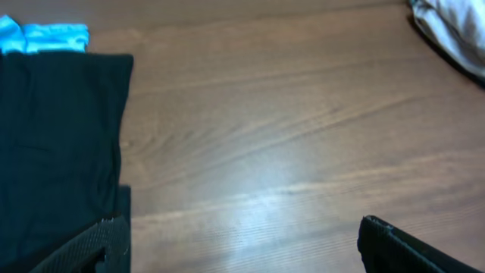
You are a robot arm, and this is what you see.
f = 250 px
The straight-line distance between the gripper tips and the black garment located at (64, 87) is eighteen inches.
